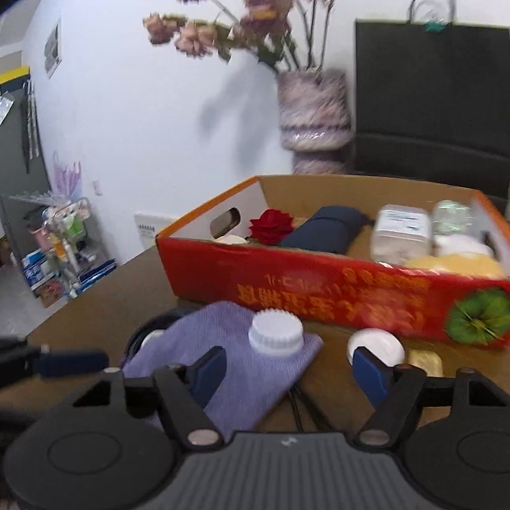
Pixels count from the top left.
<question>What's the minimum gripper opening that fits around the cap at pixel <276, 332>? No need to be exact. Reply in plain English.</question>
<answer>It measures about 4 cm.</answer>
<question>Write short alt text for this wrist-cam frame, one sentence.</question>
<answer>A black gripper faces a tabletop with a purple cloth, white round lids and an open red carton of assorted items.</answer>
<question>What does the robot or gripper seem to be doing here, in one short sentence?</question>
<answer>The open gripper seems to be reaching toward a white ribbed cap on a purple cloth, maybe to pick it up.</answer>
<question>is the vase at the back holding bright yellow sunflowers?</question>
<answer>No, the flowers are dusty pink.</answer>
